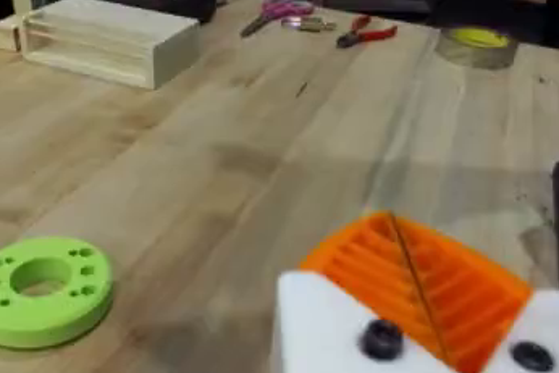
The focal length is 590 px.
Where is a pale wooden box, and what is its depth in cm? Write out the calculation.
Location: (113, 41)
Edge pixels: (23, 24), (195, 58)
Apparent size = sqrt((195 - 23)**2 + (58 - 24)**2) = 175 px
Physical size ~ 21.2 cm
Distance = focal length * physical size / apparent size = 590 * 21.2 / 175 = 71.5 cm
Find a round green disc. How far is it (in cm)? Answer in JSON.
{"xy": [37, 289], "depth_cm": 38.7}
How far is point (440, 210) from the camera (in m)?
0.504
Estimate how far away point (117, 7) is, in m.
0.745
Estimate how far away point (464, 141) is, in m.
0.613
